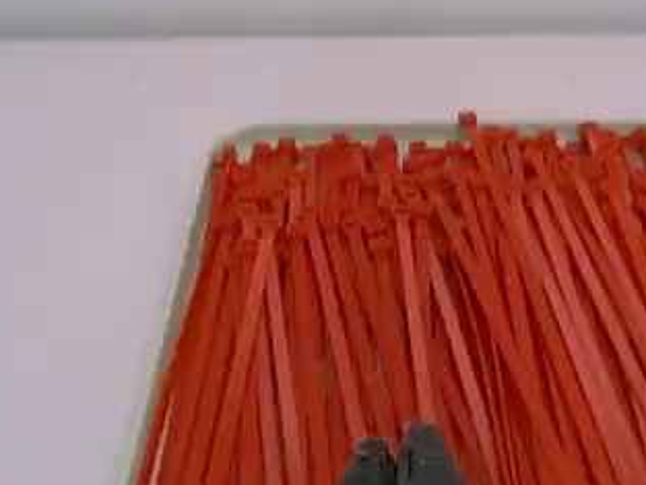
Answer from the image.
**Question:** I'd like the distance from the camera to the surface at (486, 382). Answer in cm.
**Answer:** 29.5 centimeters

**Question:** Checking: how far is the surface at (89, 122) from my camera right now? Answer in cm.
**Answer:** 46.5 centimeters

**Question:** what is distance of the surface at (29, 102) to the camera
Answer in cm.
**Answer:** 48.6 centimeters

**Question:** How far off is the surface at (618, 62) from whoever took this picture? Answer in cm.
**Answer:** 50.1 centimeters

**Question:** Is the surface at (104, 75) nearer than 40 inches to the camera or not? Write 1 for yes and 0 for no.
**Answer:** 1

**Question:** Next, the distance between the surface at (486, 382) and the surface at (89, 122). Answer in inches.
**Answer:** 11.1 inches

